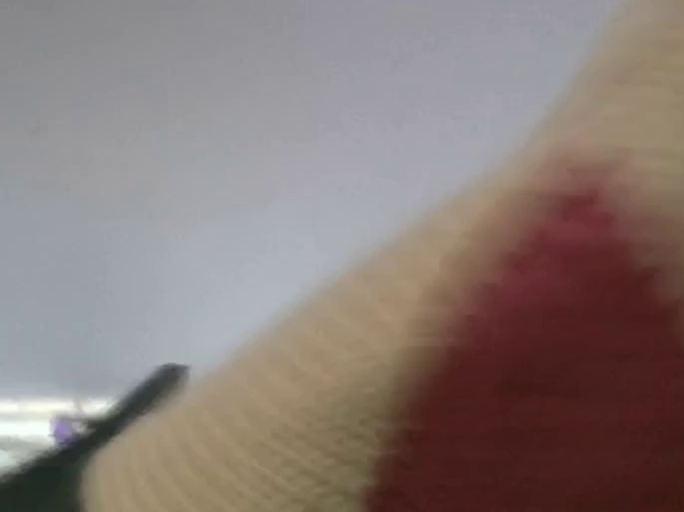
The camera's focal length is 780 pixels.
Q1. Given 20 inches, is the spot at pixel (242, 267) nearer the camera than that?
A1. Yep.

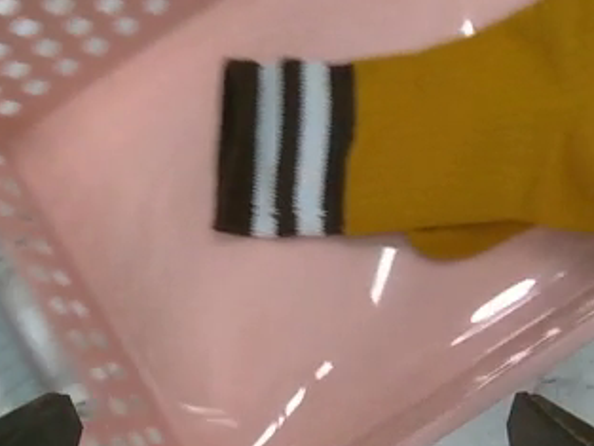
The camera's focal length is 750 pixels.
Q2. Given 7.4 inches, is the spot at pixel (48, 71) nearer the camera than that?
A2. Nope.

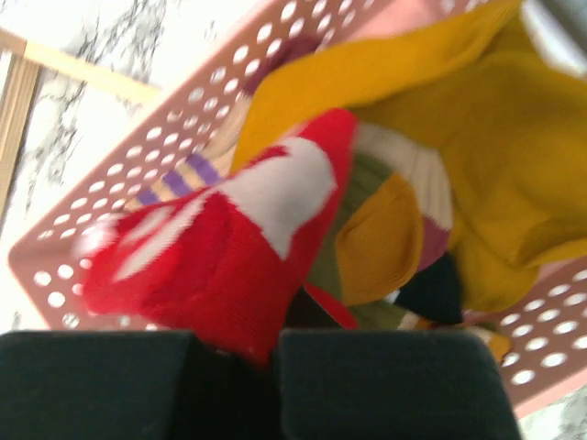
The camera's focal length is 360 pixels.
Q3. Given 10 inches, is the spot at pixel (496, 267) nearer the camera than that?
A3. Yep.

